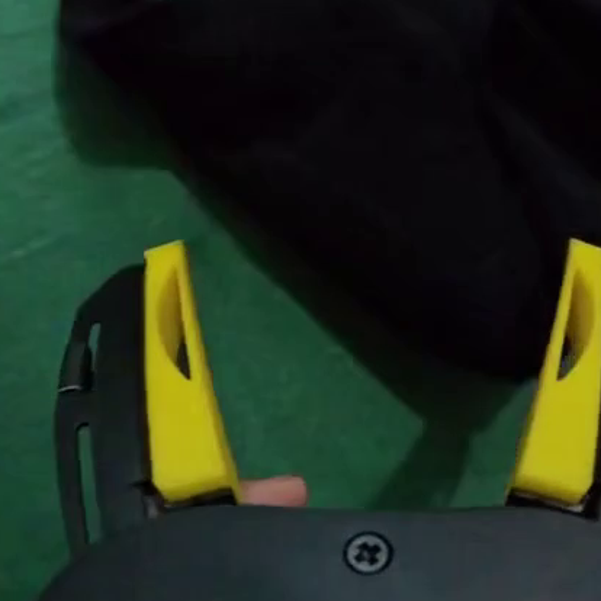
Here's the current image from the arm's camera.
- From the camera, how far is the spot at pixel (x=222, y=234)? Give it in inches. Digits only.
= 8.8
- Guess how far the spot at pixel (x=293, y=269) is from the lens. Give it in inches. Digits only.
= 9.0
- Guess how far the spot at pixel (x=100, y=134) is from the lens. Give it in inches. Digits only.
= 8.5
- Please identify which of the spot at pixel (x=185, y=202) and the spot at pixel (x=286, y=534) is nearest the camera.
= spot at pixel (x=286, y=534)
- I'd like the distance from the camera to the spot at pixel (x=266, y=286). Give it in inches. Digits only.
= 8.8
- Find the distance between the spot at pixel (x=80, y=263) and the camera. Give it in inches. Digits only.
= 8.2
